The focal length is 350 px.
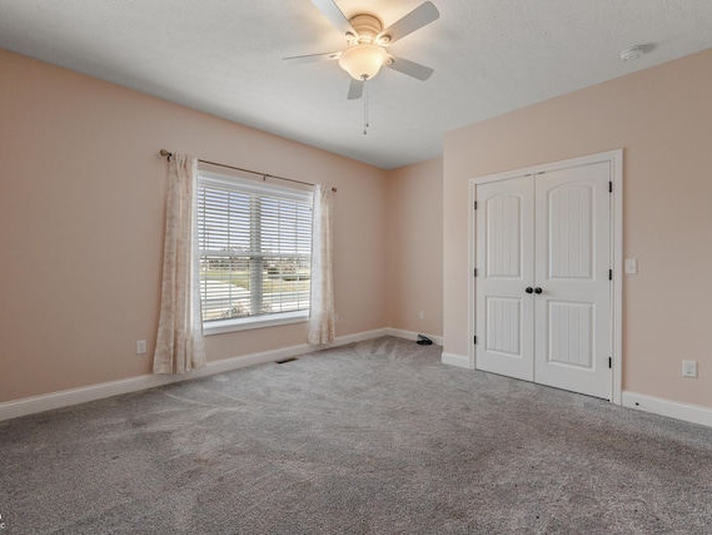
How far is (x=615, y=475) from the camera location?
1.89 meters

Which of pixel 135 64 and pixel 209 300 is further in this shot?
pixel 209 300

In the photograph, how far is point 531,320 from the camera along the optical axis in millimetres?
3443

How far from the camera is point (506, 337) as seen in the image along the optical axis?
3.63m

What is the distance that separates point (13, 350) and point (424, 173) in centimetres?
497

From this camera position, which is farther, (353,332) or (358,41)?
(353,332)

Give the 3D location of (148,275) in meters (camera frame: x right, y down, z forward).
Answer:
(-1.99, 0.07, 3.39)

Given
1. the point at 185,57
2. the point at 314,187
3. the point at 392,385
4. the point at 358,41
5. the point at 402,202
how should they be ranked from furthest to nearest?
the point at 402,202, the point at 314,187, the point at 392,385, the point at 185,57, the point at 358,41

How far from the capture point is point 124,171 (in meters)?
3.25

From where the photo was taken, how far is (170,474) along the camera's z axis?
6.49 ft

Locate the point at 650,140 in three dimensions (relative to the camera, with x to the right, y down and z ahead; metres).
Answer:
(2.41, -1.03, 2.75)

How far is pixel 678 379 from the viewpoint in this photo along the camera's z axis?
260 cm

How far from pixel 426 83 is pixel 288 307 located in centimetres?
308

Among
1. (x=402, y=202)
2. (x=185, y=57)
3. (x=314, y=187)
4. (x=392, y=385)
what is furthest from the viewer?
(x=402, y=202)

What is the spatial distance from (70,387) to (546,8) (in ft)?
14.8

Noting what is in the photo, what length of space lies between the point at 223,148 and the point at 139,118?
2.64 feet

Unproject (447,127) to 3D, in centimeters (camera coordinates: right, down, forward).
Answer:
(107, -163, 399)

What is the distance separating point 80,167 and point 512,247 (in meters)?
4.08

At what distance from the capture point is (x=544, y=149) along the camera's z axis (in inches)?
132

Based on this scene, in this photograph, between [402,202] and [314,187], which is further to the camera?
[402,202]

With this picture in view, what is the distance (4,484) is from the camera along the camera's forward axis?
1.90 metres

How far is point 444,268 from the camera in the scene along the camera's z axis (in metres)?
4.20

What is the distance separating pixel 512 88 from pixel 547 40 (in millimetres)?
671
